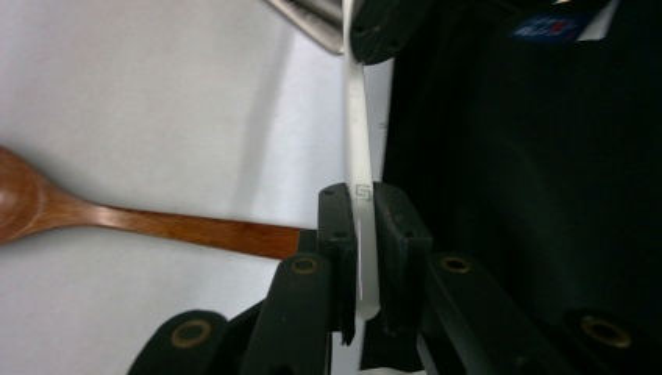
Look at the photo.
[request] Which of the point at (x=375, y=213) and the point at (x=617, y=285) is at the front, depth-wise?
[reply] Going with the point at (x=375, y=213).
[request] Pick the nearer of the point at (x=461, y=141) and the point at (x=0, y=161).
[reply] Closer: the point at (x=0, y=161)
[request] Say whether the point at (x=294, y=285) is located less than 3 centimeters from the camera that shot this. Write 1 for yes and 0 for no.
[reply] 0
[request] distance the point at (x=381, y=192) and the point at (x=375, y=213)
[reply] Best guess: 0.7 centimeters.
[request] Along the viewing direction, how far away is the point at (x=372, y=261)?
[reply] 9.0 centimeters or so.
